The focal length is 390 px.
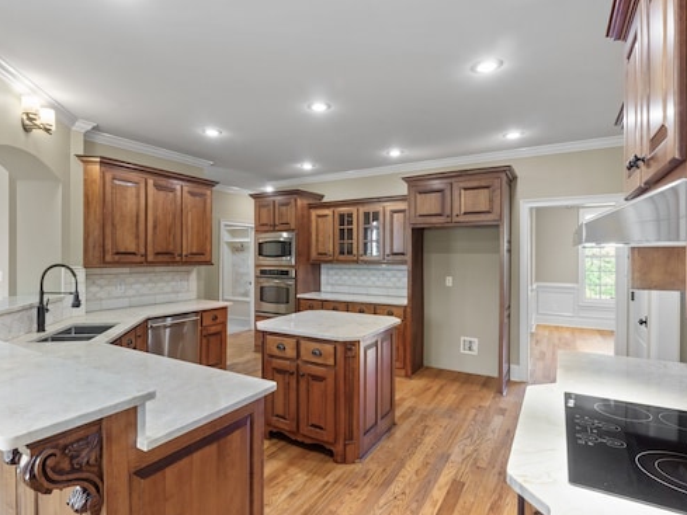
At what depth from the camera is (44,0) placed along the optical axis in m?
1.68

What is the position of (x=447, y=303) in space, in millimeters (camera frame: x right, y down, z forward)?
(1257, 558, 4881)

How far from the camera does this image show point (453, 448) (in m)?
3.01

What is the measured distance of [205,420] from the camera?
4.03 feet

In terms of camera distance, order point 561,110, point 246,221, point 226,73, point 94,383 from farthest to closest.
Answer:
point 246,221, point 561,110, point 226,73, point 94,383

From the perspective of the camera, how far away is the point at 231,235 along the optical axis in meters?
7.27

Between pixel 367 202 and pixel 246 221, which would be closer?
pixel 367 202

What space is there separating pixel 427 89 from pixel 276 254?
322 centimetres

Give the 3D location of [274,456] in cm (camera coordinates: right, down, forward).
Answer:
(-50, 143, 284)

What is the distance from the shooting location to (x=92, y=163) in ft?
11.0

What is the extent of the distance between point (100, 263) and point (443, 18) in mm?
3312

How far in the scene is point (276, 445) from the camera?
3.01m

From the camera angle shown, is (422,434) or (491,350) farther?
(491,350)

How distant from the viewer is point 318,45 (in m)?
2.12

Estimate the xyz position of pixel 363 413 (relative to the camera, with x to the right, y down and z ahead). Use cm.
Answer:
(13, 110, 282)

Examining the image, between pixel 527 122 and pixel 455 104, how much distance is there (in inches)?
34.1

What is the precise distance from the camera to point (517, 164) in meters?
4.43

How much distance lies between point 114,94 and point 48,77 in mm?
401

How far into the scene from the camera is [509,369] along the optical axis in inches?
176

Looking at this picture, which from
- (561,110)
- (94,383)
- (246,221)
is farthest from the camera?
(246,221)

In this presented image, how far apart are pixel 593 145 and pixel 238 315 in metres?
6.07

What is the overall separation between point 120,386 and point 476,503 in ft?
7.22

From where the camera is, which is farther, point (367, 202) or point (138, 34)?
point (367, 202)
